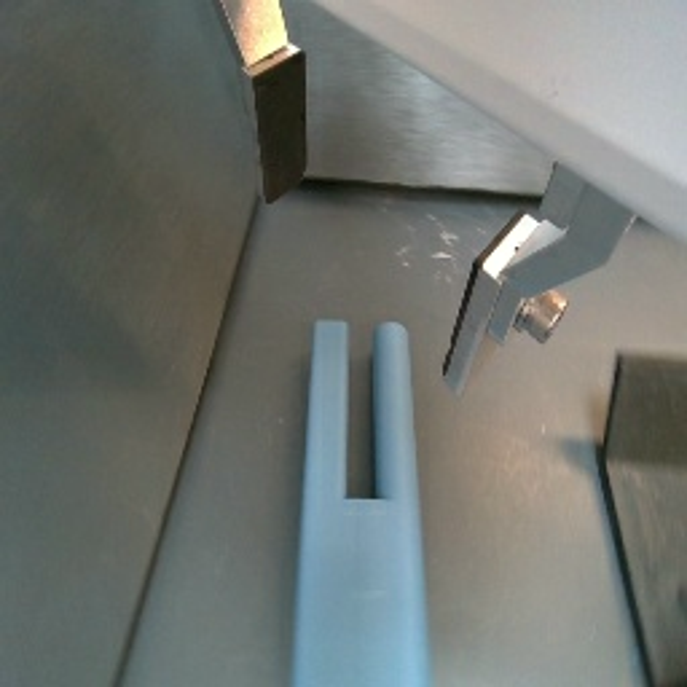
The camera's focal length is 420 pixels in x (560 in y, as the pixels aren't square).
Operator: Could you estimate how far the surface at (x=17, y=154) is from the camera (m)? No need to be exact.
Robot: The surface at (x=17, y=154) sits about 0.18 m away.
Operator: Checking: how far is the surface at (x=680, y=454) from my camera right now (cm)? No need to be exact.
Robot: That's 20 cm.
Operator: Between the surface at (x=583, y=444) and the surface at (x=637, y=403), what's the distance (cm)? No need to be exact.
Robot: Looks like 3 cm.
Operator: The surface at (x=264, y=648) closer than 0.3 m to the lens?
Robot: yes
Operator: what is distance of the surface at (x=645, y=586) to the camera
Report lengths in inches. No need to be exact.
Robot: Roughly 7 in.
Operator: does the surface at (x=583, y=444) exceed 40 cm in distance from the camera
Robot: no
